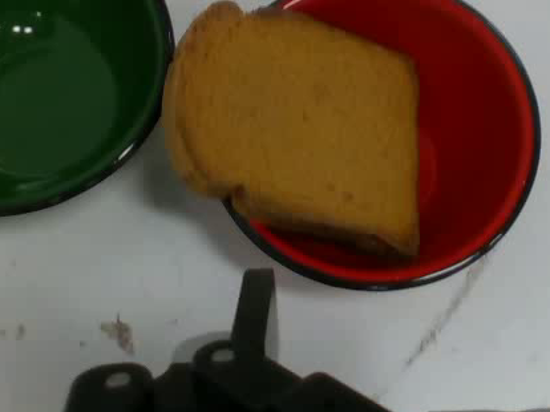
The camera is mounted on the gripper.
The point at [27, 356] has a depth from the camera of 35.3 cm.
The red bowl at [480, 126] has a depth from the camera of 34.4 cm.
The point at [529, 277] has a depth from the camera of 36.3 cm.
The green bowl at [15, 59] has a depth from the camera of 38.4 cm.
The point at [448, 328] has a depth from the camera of 35.7 cm.
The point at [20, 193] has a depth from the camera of 35.2 cm.
